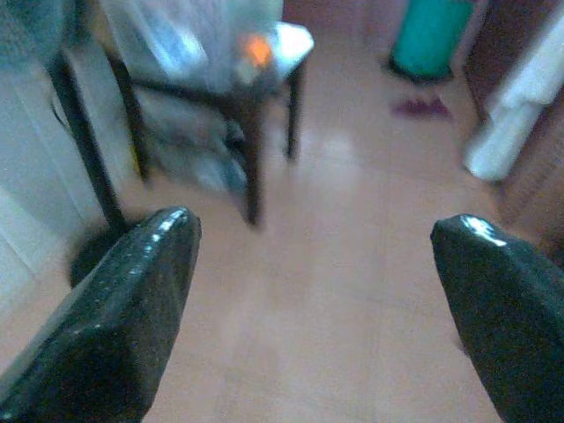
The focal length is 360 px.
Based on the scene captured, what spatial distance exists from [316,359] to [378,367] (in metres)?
0.14

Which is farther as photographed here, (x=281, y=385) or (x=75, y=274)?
(x=75, y=274)

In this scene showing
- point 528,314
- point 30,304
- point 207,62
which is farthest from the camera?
point 30,304

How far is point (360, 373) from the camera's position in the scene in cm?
77.1

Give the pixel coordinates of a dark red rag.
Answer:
(423, 107)

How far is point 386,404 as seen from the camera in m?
0.73

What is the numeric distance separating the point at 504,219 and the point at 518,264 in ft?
3.89

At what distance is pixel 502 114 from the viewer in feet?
3.52

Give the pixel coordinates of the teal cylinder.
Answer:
(432, 36)

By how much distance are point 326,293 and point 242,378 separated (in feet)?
0.93

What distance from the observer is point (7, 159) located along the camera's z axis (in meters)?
0.73

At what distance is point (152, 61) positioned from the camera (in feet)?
2.44

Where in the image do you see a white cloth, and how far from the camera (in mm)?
[520, 105], 1030 mm

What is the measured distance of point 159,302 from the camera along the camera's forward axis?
7.1cm

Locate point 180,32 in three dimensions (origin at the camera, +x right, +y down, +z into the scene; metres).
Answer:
(-0.202, -0.339, 0.683)

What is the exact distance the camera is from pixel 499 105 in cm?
106.7

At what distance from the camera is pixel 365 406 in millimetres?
727

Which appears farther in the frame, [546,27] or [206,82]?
[546,27]

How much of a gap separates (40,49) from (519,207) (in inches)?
45.56

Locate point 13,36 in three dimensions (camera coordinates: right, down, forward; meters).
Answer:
(-0.325, -0.204, 0.423)
